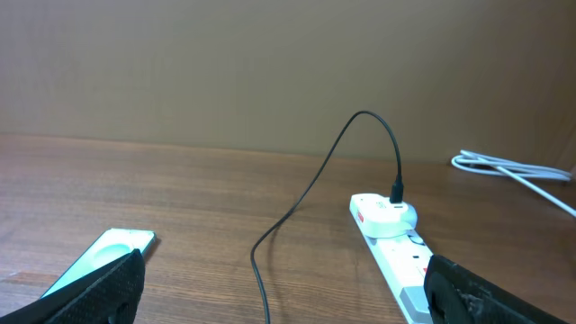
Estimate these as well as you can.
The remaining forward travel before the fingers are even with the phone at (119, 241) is 0.21m.
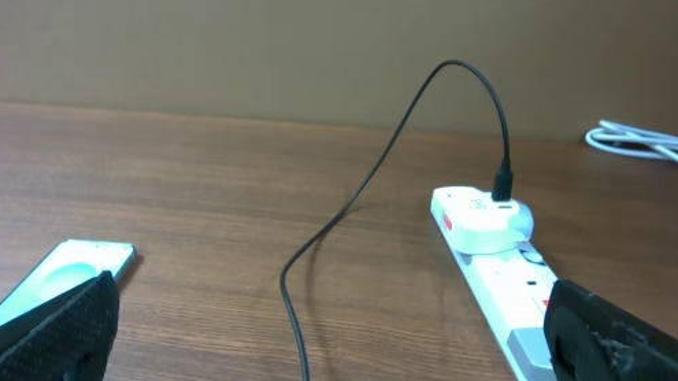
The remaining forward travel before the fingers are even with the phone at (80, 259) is 0.21m.
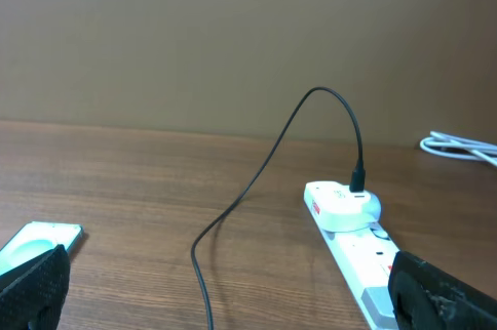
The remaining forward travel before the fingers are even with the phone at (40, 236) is 0.21m.
